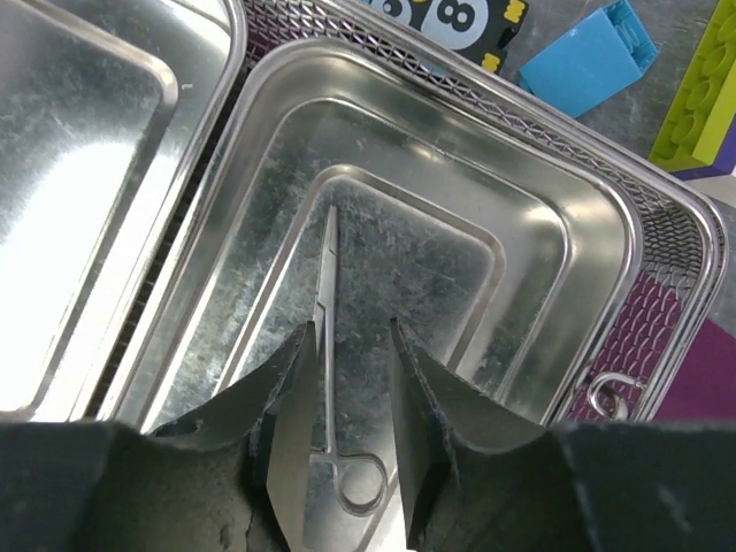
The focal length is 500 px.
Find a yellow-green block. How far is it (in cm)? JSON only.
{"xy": [694, 135], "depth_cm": 21.2}
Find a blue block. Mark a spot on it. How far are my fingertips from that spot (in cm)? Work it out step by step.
Where the fingertips would meet: at (352, 333), depth ≈ 15.0 cm
Blue block: at (598, 58), depth ≈ 19.7 cm
Forward = object depth - fingertip depth = 19.7 - 15.0 = 4.7 cm
Right of the fingertips ≈ 9.8 cm
Down from the fingertips ≈ -10.5 cm
Distance = √(forward² + right² + down²) = √(4.7² + 9.8² + (-10.5)²) = 15.1 cm
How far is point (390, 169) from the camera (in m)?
0.222
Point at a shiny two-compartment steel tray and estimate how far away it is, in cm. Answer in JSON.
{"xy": [490, 252], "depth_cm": 22.8}
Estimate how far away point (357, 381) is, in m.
0.229
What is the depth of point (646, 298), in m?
0.185
